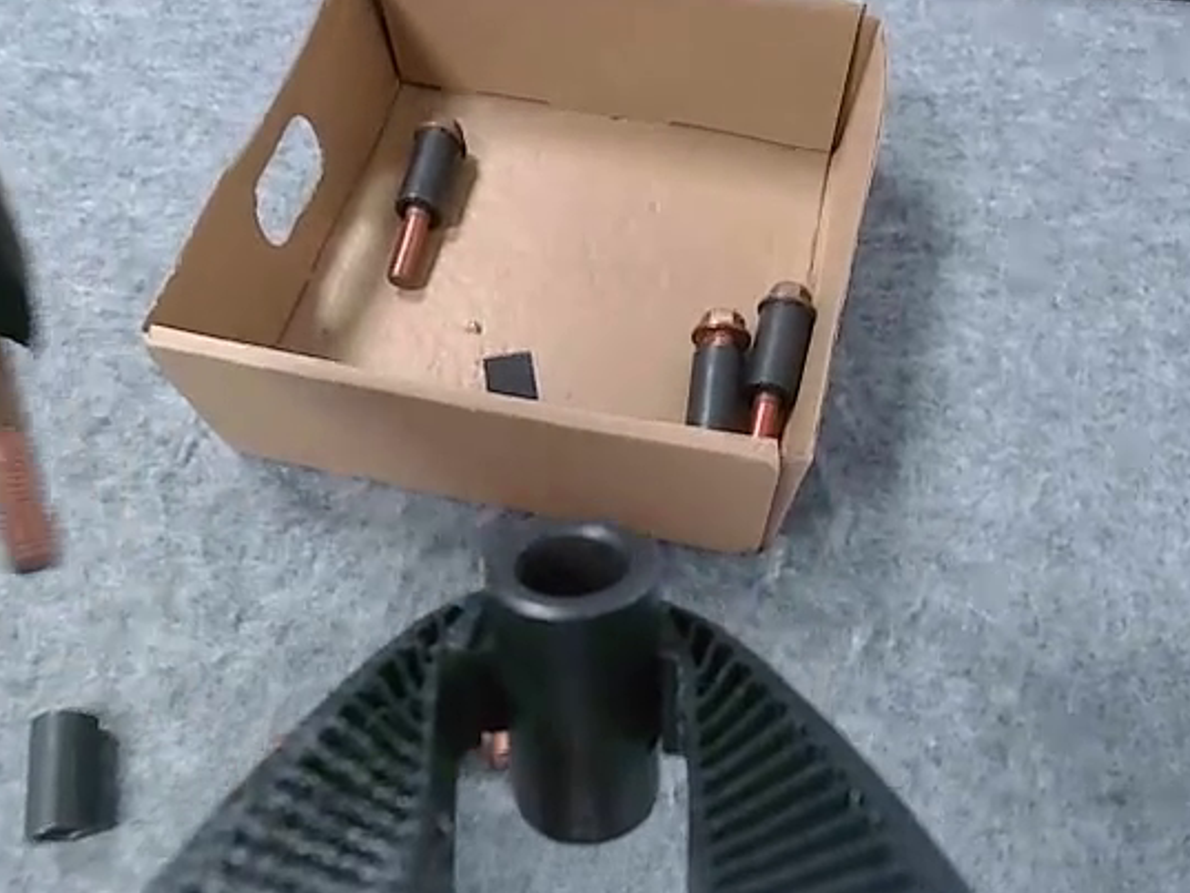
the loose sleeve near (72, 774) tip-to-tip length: 36 mm
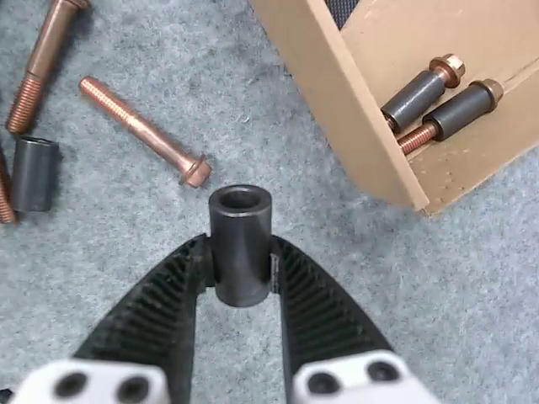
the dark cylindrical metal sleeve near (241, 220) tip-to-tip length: 42 mm
